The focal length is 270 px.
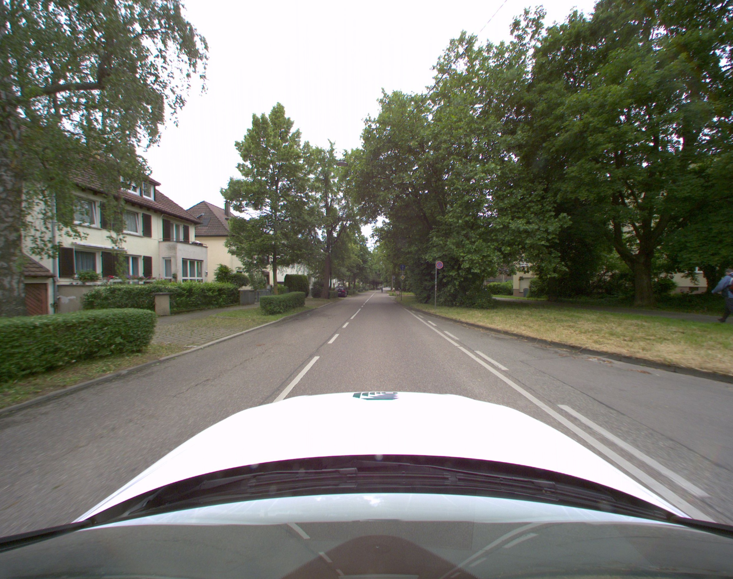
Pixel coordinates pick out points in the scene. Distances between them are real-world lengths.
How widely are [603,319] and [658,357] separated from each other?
6518 millimetres

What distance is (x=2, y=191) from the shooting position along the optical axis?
5.08 m

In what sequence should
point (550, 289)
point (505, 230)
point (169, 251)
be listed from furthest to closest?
point (550, 289) → point (169, 251) → point (505, 230)

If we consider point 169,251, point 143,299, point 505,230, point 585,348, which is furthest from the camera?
point 169,251

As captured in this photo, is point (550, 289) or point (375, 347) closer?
point (375, 347)

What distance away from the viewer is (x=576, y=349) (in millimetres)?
6528

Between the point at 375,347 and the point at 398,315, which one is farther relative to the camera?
the point at 398,315

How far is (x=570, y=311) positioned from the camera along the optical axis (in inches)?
563

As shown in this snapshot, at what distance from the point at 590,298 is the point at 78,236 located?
3288cm

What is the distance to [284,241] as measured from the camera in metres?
15.6

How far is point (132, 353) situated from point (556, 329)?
11277 millimetres

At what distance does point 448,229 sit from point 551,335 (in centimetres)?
1177

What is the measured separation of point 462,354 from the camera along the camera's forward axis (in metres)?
6.20

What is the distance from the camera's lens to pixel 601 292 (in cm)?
2581

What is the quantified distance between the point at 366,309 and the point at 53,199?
1563cm

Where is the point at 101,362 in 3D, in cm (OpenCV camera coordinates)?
(-523, 142, 530)

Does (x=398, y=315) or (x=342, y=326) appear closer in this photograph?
(x=342, y=326)

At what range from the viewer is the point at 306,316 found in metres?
15.4

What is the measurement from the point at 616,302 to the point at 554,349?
17603 mm

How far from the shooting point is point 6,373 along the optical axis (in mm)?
4034

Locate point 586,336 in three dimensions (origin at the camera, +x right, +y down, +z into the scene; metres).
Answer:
(5.76, 1.28, 7.35)

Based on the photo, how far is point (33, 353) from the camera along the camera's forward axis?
4.26 m

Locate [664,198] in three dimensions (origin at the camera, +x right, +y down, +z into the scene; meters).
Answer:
(13.14, -3.95, 12.28)
